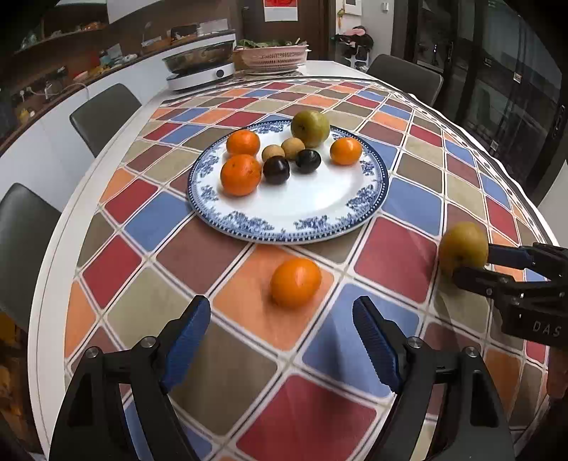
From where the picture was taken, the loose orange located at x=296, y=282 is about 13.2cm away.
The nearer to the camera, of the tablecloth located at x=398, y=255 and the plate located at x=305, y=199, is the tablecloth.
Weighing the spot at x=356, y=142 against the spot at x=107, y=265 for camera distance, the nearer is the spot at x=107, y=265.
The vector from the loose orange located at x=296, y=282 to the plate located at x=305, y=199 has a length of 9.8cm.
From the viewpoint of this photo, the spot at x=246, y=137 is 22.6cm away.
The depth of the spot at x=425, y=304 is 13.9cm.
